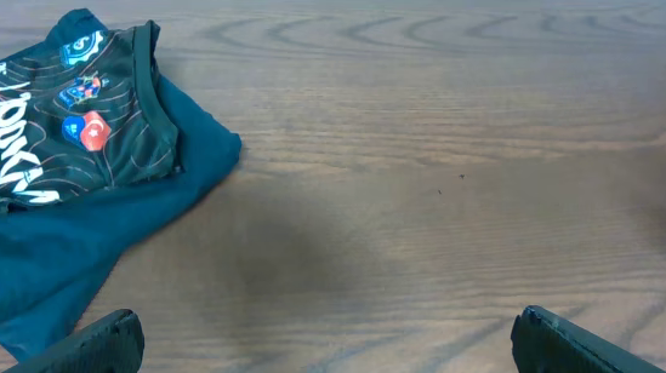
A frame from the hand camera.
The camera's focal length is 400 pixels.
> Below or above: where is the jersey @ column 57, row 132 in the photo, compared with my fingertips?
The jersey @ column 57, row 132 appears above the fingertips in the photo.
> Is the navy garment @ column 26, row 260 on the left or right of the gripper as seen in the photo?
Left for the navy garment @ column 26, row 260.
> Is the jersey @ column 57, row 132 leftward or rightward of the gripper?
Hmm, left.
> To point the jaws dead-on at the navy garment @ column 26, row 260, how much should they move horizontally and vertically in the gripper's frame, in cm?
Go 22.4 cm to the left and 10.2 cm down.
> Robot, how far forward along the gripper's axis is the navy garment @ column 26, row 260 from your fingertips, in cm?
16.4 cm in the pointing direction.
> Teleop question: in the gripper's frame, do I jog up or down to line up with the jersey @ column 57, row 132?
In the tool frame, pointing straight at the jersey @ column 57, row 132 requires the gripper to move down.
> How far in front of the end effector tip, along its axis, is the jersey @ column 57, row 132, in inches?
Approximately 9.6 in.
